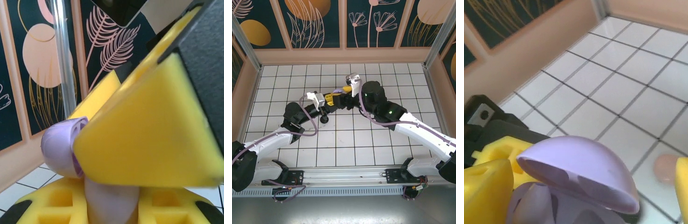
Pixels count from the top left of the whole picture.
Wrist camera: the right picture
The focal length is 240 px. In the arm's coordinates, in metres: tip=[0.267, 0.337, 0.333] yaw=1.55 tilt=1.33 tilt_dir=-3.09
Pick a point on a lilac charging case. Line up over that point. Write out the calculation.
Lilac charging case: at (577, 169)
Spot straight below the gripper: (594, 172)
Offset right in the image ≈ -0.002 m
Offset up in the image ≈ -0.005 m
Image right, in the arm's axes = (cos(yaw), sin(yaw)) = (cos(1.55), sin(1.55)) = (0.021, 1.000)
Image up, in the arm's axes = (-sin(yaw), cos(yaw)) = (-1.000, 0.021)
Move = offset right * image right + offset up * image up = -0.002 * (0.021, 1.000) + (-0.005) * (-1.000, 0.021) = (0.005, -0.002) m
Target = tip + move = (0.267, 0.337) + (0.005, -0.002) = (0.272, 0.335) m
Distance to move = sqrt(0.005^2 + (-0.002)^2) = 0.005 m
Lined up before the move (within 0.02 m)? 0.005 < 0.02, so yes
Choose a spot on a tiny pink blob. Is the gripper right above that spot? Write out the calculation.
Tiny pink blob: at (666, 168)
Spot straight below the gripper: (594, 172)
Offset right in the image ≈ 0.038 m
Offset up in the image ≈ 0.156 m
Image right, in the arm's axes = (cos(yaw), sin(yaw)) = (cos(1.55), sin(1.55)) = (0.021, 1.000)
Image up, in the arm's axes = (-sin(yaw), cos(yaw)) = (-1.000, 0.021)
Move = offset right * image right + offset up * image up = 0.038 * (0.021, 1.000) + 0.156 * (-1.000, 0.021) = (-0.155, 0.041) m
Target = tip + move = (0.267, 0.337) + (-0.155, 0.041) = (0.112, 0.378) m
Distance to move = sqrt((-0.155)^2 + 0.041^2) = 0.160 m
Lined up (within 0.02 m)? 0.160 >= 0.02, so no
